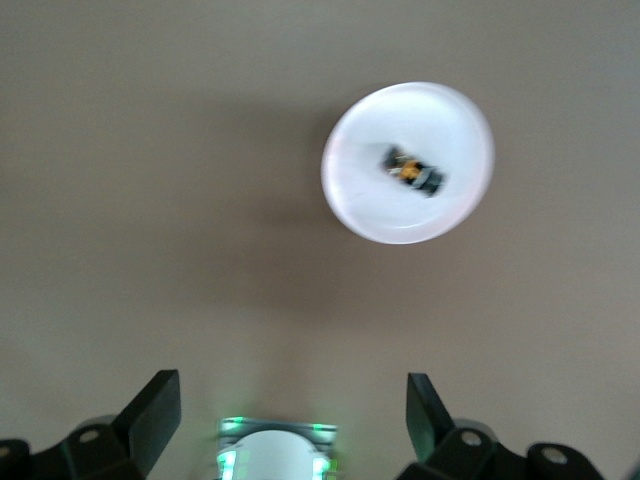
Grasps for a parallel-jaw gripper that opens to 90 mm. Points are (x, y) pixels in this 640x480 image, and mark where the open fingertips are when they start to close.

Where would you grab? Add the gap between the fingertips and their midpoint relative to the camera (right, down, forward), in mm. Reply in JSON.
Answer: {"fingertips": [[403, 189], [424, 150]], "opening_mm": 50, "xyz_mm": [104, -81, 441]}

